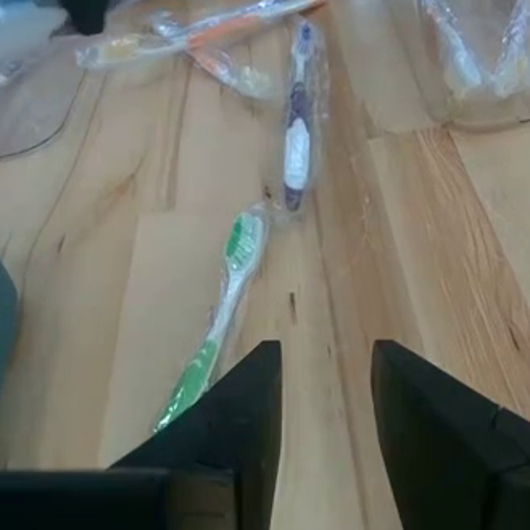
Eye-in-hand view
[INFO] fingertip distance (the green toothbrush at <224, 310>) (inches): 4.9
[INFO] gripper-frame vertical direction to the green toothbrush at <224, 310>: down
